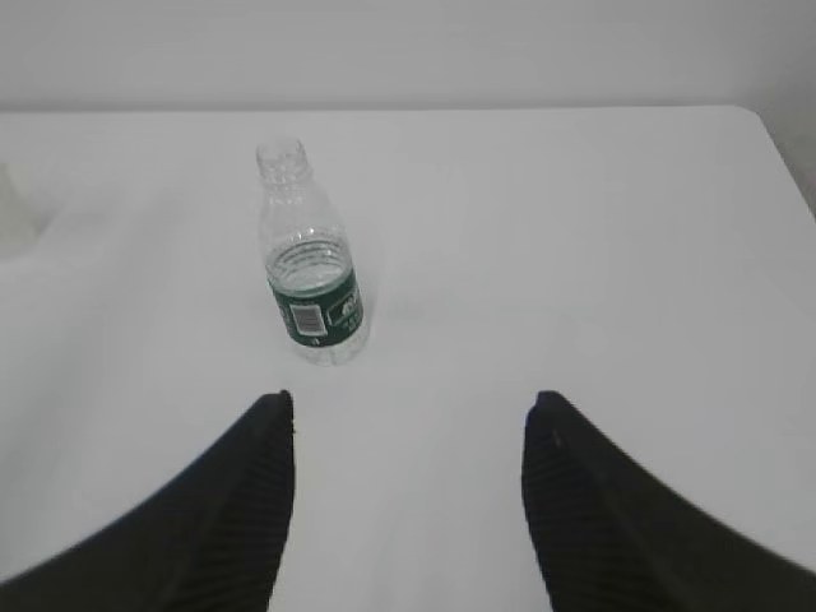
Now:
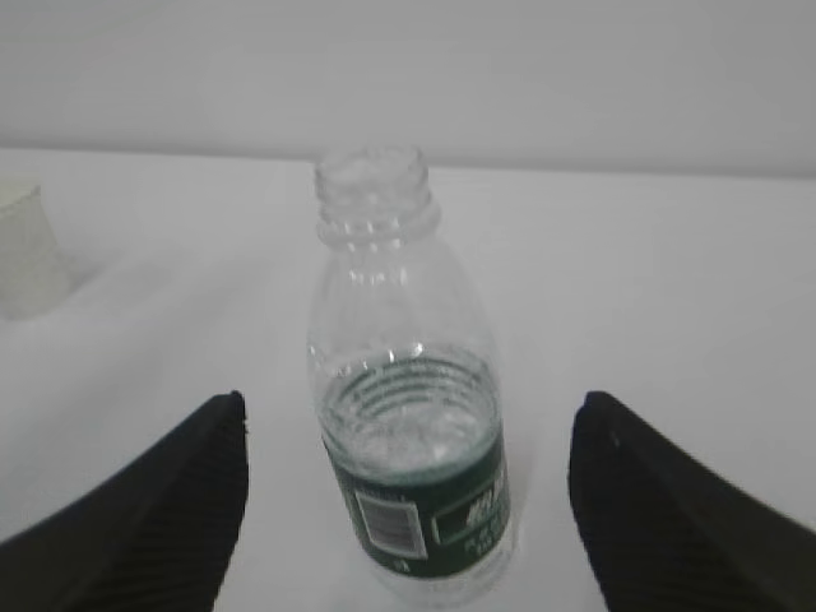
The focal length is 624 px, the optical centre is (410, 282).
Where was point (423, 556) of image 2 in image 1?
[325, 333]
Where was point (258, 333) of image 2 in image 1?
[195, 249]
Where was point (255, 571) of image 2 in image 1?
[235, 366]
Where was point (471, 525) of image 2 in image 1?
[344, 315]
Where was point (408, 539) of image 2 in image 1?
[317, 325]
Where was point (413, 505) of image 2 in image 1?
[317, 306]
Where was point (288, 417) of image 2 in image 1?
[231, 294]
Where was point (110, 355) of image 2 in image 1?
[91, 274]
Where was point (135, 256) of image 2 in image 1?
[77, 205]
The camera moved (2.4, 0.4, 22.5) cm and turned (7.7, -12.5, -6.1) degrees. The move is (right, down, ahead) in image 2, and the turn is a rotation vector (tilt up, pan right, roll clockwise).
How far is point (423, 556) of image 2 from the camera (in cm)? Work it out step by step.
Match in image 1: (325, 333)
Lens distortion: small
Corrected for the turn = (325, 333) rotated by (-7.7, 12.5, 6.1) degrees = (452, 416)
Shift in y = 416 − 556 = -140 px
Pixels from centre = 416 − 282 = 134 px
Depth = (focal length × move down − pixels from centre × move ahead) ÷ shift = (624 × 0.4 − 134 × 22.5) ÷ (-140) = (249.6 − 3015) ÷ (-140) = -2765.4 ÷ (-140) = 19.8 cm
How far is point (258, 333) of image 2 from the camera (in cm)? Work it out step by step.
Match in image 1: (195, 249)
Lens distortion: small
Corrected for the turn = (195, 249) rotated by (-7.7, 12.5, 6.1) degrees = (339, 318)
Shift in x = 339 − 258 = 81 px
Pixels from centre = 339 − 410 = -71 px
Depth = (focal length × move right − pixels from centre × move ahead) ÷ shift = (624 × 2.4 − (-71) × 22.5) ÷ 81 = (1497.6 − (-1597.5)) ÷ 81 = 3095.1 ÷ 81 = 38.2 cm
